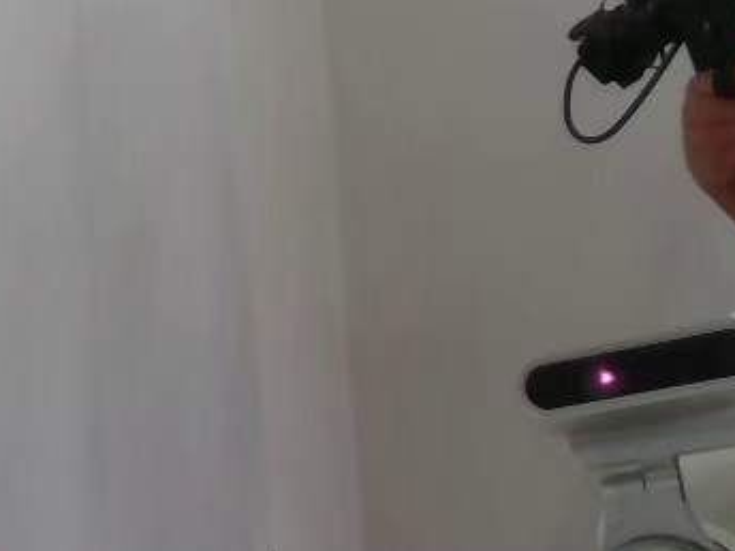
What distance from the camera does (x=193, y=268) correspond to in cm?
120.1

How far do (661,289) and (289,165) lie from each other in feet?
1.568

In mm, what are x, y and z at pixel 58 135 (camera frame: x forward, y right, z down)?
(974, -234, -106)

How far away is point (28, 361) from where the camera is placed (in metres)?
0.893

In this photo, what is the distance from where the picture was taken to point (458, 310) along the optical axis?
1.668 m

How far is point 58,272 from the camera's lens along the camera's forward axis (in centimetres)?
95.0

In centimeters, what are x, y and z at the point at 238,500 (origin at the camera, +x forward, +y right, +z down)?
(124.8, -12.4, 21.6)

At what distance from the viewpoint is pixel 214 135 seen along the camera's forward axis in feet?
4.263

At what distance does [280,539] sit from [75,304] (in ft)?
1.555

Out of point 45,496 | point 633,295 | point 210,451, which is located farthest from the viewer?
point 633,295

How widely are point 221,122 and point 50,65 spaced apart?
1.195 ft

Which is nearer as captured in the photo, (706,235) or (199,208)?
(199,208)

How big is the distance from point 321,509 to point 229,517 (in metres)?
0.287

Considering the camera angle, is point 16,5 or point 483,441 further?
point 483,441

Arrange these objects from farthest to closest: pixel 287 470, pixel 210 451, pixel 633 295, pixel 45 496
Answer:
pixel 633 295, pixel 287 470, pixel 210 451, pixel 45 496

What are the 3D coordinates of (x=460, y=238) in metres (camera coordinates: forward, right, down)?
(1.680, 0.119, -0.048)

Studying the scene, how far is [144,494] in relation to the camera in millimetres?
1048

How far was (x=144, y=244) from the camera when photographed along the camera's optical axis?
43.29 inches

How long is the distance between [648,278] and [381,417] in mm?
375

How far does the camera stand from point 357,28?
1.759 m

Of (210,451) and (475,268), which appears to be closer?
(210,451)

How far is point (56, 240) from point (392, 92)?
0.852 metres

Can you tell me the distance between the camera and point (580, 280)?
1.633 metres
